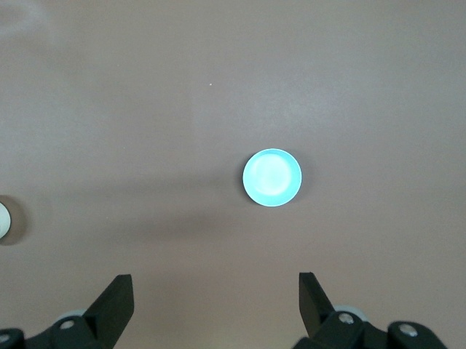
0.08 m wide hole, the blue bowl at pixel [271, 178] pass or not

no

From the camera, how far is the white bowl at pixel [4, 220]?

approx. 0.612 m

